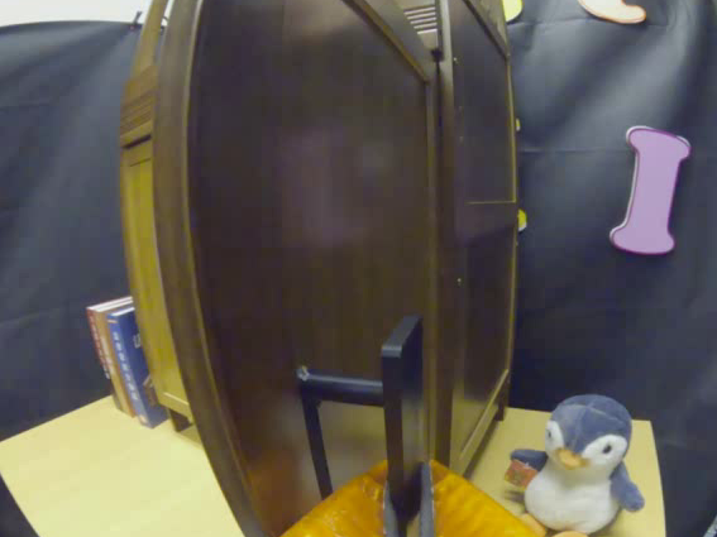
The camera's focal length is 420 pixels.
Say the depth of the spot at pixel (593, 41).
Options: 0.178 m | 0.259 m
=> 0.178 m
What's the distance to the spot at pixel (526, 201) from the camera position?
Options: 0.308 m | 0.217 m | 0.439 m
=> 0.217 m
What distance is the spot at pixel (103, 163) from the camera at?
Options: 0.394 m | 0.251 m | 0.618 m
=> 0.251 m
Is it the spot at pixel (592, 39) or the spot at pixel (75, 407) that's farther from the camera?
Options: the spot at pixel (75, 407) | the spot at pixel (592, 39)
=> the spot at pixel (75, 407)
How much distance separates the camera from the spot at pixel (622, 70)?
Options: 0.429 m | 0.272 m | 0.173 m
=> 0.173 m
How far away from the viewer does the spot at pixel (569, 137) sit?
Options: 0.333 m | 0.198 m
=> 0.198 m
How far apart, point to point, are the spot at pixel (569, 137) and the spot at pixel (103, 163)?
Options: 0.315 m | 0.662 m
=> 0.315 m
How far are the spot at pixel (593, 41) and the spot at pixel (526, 201) from each other?
Options: 0.130 m | 0.196 m
=> 0.130 m
